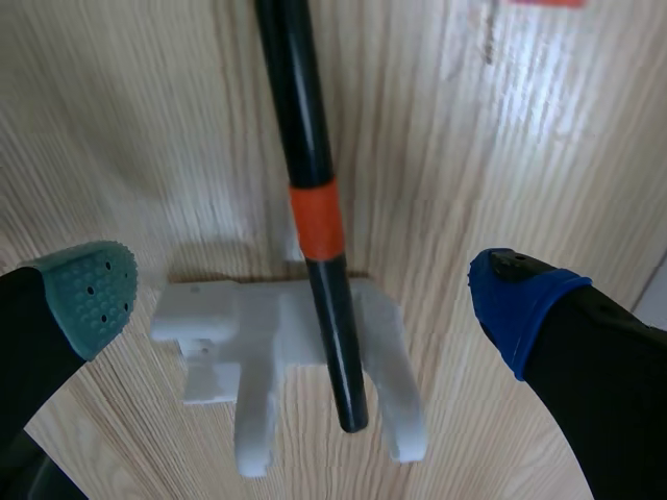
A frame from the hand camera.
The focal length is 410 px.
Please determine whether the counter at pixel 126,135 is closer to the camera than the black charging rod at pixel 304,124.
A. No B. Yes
A
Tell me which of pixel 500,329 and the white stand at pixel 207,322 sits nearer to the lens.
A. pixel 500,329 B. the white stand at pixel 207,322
A
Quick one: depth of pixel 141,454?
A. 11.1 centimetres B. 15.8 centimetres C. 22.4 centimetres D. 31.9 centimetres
C
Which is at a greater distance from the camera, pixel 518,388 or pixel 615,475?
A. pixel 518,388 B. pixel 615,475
A
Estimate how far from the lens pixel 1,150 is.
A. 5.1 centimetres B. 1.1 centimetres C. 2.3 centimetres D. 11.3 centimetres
D
